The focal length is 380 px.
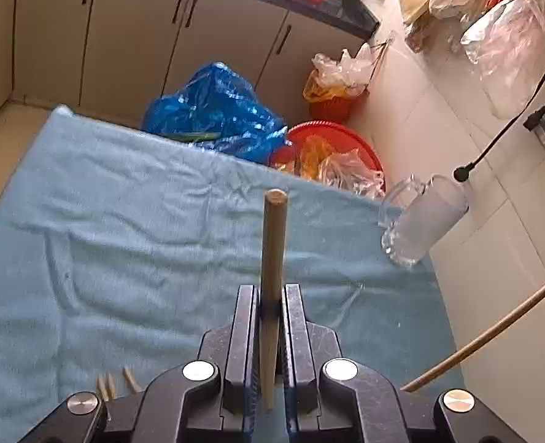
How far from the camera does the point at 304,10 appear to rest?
4.056ft

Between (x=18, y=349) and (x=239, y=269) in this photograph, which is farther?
(x=239, y=269)

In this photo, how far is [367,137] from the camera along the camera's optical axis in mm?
1236

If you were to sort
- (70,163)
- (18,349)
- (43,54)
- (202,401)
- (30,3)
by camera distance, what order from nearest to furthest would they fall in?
(202,401), (18,349), (70,163), (30,3), (43,54)

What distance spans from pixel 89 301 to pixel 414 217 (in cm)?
48.7

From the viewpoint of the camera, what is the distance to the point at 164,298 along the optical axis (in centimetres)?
42.4

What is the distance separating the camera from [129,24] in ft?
4.003

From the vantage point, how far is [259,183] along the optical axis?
2.017ft

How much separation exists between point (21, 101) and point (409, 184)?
5.600ft

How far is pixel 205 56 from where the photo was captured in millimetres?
1359

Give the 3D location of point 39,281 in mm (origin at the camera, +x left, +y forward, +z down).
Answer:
(262, 365, 71)

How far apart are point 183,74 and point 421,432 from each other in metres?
1.539

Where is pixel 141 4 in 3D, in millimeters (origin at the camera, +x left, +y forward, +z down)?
(486, 1165, -792)

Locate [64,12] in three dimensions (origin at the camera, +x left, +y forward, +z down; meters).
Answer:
(0.811, 1.137, -0.797)

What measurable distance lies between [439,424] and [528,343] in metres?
0.660

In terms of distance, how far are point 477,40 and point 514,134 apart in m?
0.205

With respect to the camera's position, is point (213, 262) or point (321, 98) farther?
point (321, 98)

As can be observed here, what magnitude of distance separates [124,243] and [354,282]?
0.333 meters

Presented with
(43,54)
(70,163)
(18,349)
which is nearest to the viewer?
(18,349)

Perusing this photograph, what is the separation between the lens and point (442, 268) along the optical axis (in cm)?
79.7

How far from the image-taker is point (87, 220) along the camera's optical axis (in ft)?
1.451

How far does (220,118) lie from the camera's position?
2.928 feet

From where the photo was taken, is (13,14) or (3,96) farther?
(3,96)
